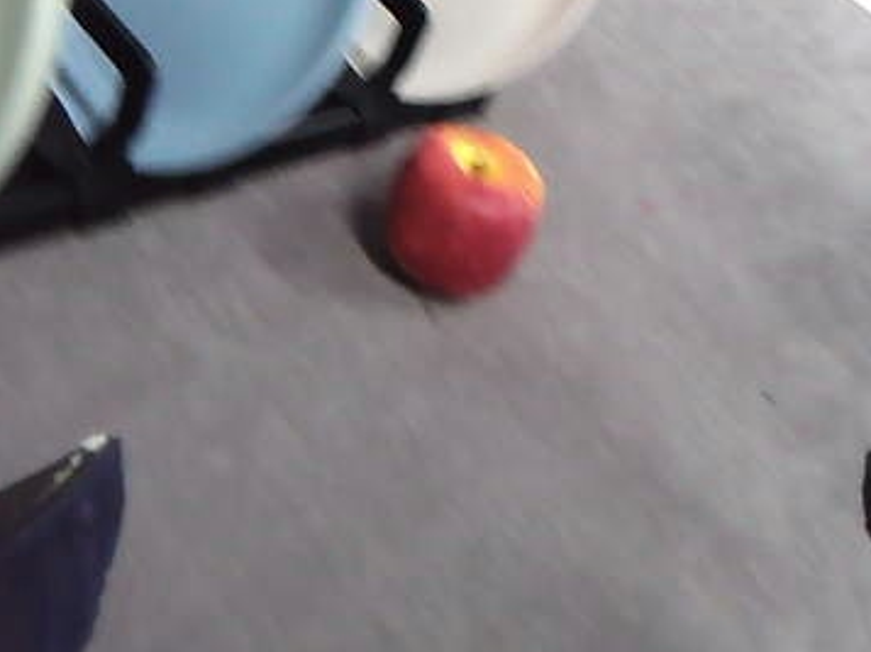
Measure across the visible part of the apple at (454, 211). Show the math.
Actual size ≈ 7.0 cm
Edges: (400, 161), (515, 267)
Size in pixels = √((515 − 400)² + (267 − 161)²) = 156 px
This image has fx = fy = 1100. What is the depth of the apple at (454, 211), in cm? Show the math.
Depth = focal length × actual size / size in pixels = 1100 × 7.0 / 156 = 49.4 cm
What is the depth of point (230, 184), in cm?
51.4
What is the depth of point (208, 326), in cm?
45.3
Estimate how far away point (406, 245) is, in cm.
49.1
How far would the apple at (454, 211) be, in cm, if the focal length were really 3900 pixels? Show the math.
Depth = focal length × actual size / size in pixels = 3900 × 7.0 / 156 = 175.0 cm
